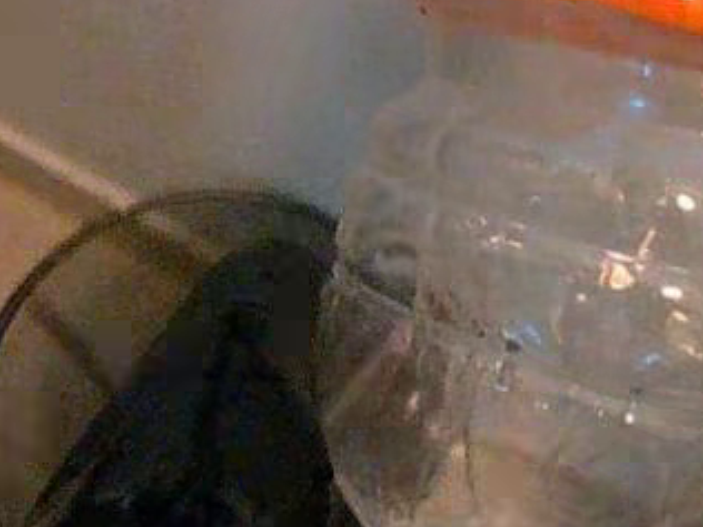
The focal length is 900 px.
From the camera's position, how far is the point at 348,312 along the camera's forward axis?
8.2cm

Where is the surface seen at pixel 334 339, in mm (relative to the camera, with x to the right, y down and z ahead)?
(-1, 7, 83)

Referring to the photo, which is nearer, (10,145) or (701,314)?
(701,314)

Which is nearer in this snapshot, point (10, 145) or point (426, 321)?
point (426, 321)

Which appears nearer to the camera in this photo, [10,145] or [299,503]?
[299,503]

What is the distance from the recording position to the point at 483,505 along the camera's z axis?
0.254ft

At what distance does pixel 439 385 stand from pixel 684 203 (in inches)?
0.98

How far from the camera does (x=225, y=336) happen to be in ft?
0.254

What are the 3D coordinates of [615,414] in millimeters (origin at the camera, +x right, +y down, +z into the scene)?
(21, 12, 71)

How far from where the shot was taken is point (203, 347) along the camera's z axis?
7.6cm

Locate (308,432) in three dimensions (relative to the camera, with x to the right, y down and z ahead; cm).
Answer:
(-0.4, 1.5, 8.1)

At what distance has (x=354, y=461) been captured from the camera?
0.275 feet

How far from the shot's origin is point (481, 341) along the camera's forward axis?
0.237 feet

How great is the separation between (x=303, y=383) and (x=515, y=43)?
0.035 metres

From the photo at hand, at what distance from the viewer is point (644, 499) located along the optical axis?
0.074 m

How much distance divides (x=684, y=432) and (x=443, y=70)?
0.118 ft

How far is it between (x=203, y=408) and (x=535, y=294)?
0.087ft

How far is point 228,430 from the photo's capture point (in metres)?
0.071

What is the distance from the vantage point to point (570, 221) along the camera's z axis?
0.067 m

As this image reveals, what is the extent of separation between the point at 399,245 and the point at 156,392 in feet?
0.074
